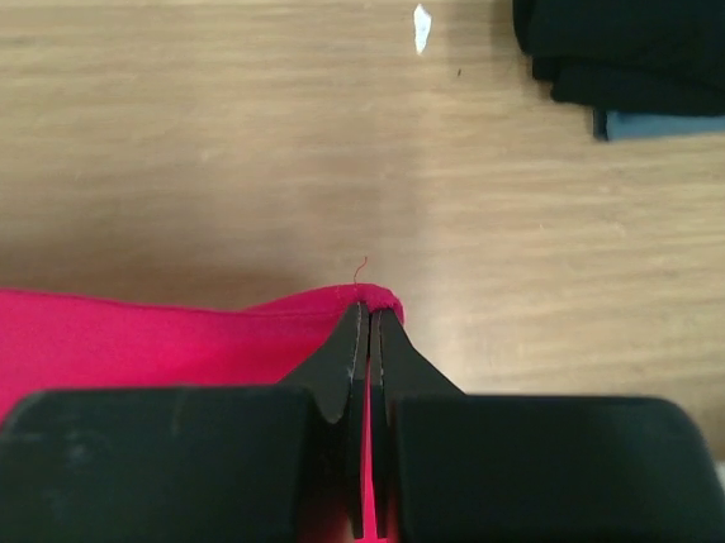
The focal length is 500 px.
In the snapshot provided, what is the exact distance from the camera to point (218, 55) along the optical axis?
0.937 feet

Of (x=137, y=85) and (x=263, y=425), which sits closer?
(x=263, y=425)

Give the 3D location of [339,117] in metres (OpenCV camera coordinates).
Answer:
(-0.014, -0.092, 0.292)

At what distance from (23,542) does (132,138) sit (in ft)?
0.95

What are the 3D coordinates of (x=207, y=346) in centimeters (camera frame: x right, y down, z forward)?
(-6.8, 3.2, 21.9)

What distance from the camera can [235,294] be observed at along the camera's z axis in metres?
0.29

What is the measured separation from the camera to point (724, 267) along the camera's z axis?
1.039ft

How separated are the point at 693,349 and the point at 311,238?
0.843 feet

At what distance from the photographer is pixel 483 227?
0.987 ft

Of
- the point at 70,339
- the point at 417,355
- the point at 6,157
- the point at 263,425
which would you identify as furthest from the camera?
the point at 6,157

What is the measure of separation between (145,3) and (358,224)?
17.5cm

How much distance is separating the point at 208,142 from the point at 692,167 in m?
0.31

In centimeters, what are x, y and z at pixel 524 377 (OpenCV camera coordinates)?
(10.0, 6.6, 30.3)

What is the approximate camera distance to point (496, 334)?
0.30 meters

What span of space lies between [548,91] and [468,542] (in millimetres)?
324

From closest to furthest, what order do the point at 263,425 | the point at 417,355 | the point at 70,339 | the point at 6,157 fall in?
the point at 263,425, the point at 417,355, the point at 70,339, the point at 6,157

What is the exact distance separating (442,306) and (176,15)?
0.753 feet

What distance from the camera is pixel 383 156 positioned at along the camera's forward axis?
0.29 metres

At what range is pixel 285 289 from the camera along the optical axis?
0.29m

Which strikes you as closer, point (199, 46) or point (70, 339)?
point (70, 339)

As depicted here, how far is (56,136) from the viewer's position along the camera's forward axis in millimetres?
277

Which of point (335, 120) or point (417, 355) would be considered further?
point (335, 120)

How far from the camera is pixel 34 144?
0.906ft
